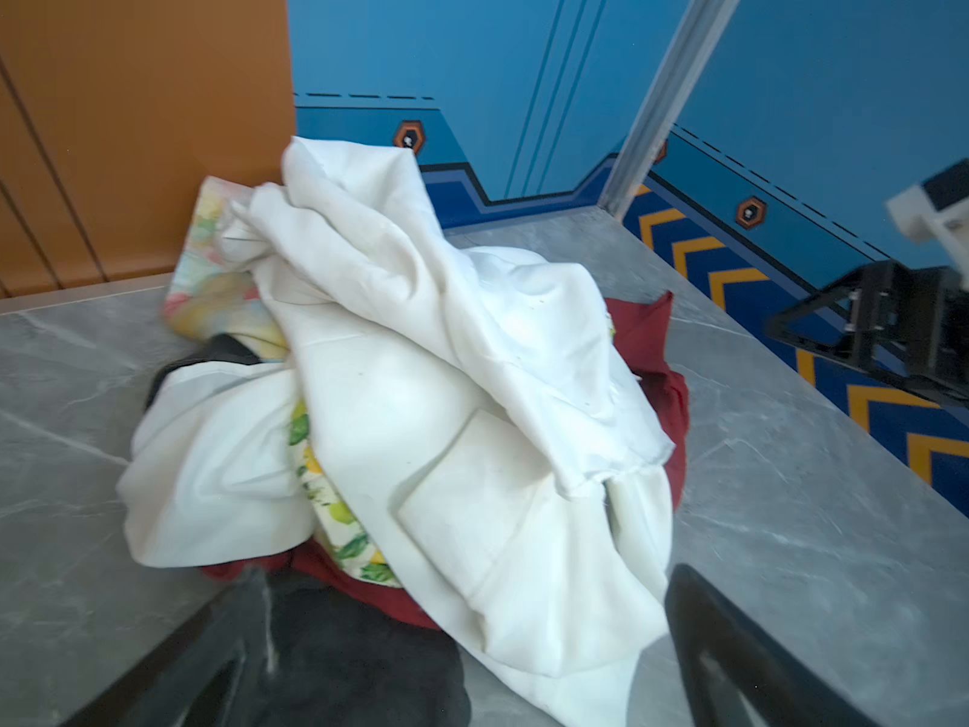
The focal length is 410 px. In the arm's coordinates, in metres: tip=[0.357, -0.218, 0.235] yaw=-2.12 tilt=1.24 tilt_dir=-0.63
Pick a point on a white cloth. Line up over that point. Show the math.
White cloth: at (490, 443)
Spot straight below the gripper: (392, 700)
Offset right in the picture ≈ 0.041 m
Offset up in the picture ≈ 0.115 m
Picture right, in the arm's axes = (cos(yaw), sin(yaw)) = (cos(-2.12), sin(-2.12)) = (-0.522, -0.853)
Picture up, in the arm's axes = (-sin(yaw), cos(yaw)) = (0.853, -0.522)
Move = offset right × picture right + offset up × picture up = 0.041 × (-0.522, -0.853) + 0.115 × (0.853, -0.522) = (0.077, -0.095) m
Target = tip + move = (0.357, -0.218) + (0.077, -0.095) = (0.434, -0.313) m
Distance to move = √(0.077² + (-0.095)²) = 0.122 m
Lined up already (within 0.02 m)? 0.122 ≥ 0.02, so no
